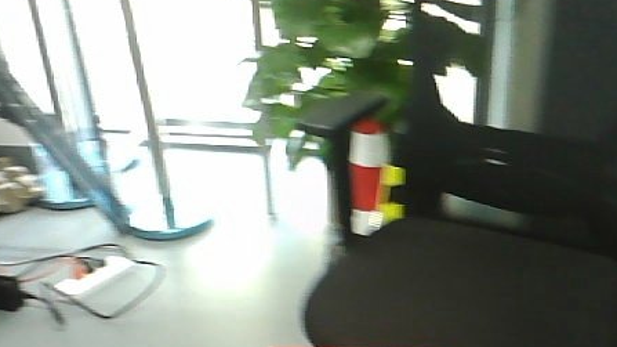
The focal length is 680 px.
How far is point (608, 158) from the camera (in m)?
1.15
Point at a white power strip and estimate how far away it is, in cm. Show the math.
Position in the image: (118, 266)
Edges: (63, 293), (129, 258)
Span in pixels = √((129 − 63)² + (293 − 258)²) = 75 px
True span ≈ 21.6 cm
Distance from the camera = focal length × true span / span in pixels = 680 × 21.6 / 75 = 195.8 cm
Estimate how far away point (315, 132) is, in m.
1.08
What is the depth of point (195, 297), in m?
1.88
